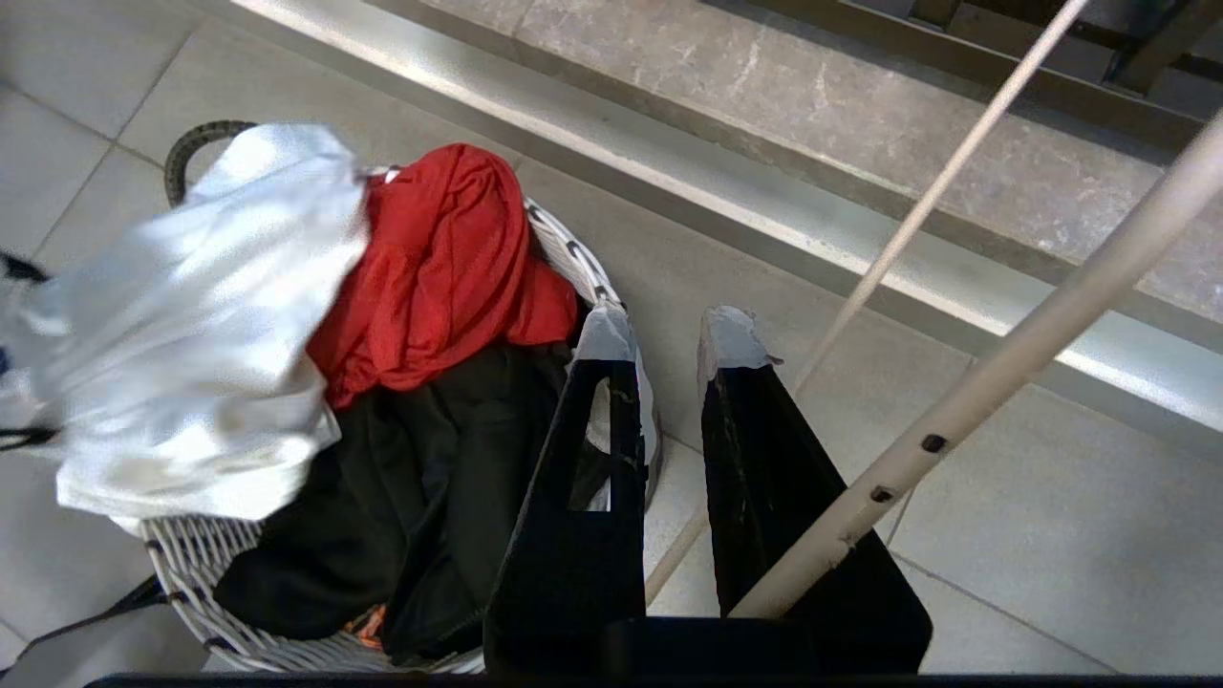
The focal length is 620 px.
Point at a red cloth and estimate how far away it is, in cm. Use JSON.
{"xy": [447, 290], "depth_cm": 38.9}
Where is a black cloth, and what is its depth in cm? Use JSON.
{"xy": [393, 528], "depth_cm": 40.7}
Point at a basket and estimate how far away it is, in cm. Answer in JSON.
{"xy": [193, 543], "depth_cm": 43.7}
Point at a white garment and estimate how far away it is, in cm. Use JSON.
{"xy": [155, 342], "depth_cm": 35.4}
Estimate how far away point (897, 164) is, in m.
0.45
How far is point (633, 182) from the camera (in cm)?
71.6
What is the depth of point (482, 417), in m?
0.40
